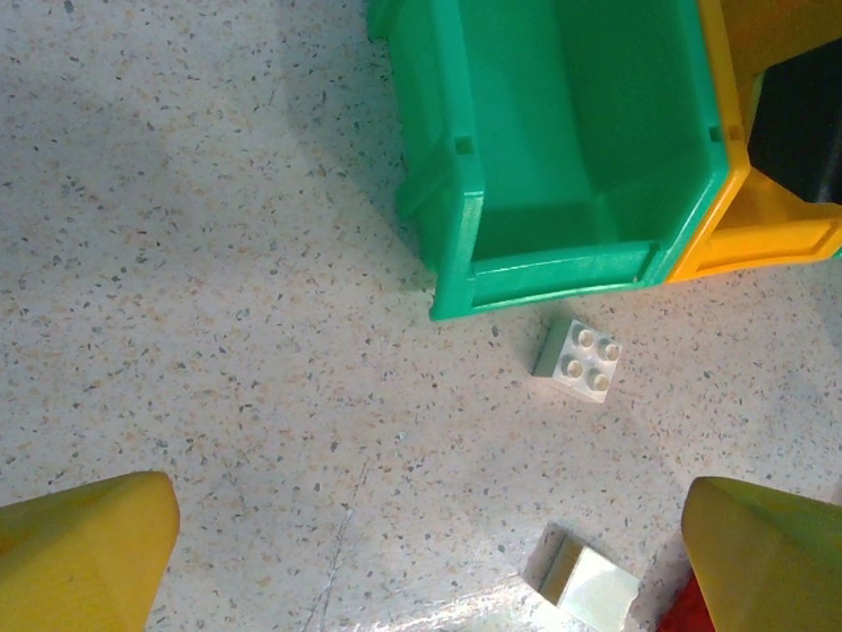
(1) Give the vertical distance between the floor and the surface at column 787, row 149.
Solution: 0.093 m
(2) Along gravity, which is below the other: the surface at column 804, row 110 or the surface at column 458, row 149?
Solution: the surface at column 458, row 149
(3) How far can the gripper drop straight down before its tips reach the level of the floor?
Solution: 0.142 m
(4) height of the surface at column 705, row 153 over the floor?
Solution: 0.078 m
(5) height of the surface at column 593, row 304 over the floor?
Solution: 0.000 m
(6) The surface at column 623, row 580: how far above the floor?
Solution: 0.015 m
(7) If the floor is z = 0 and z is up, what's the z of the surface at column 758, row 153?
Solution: 0.081 m
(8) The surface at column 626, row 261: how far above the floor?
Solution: 0.041 m
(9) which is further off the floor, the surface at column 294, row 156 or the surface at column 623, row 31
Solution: the surface at column 623, row 31
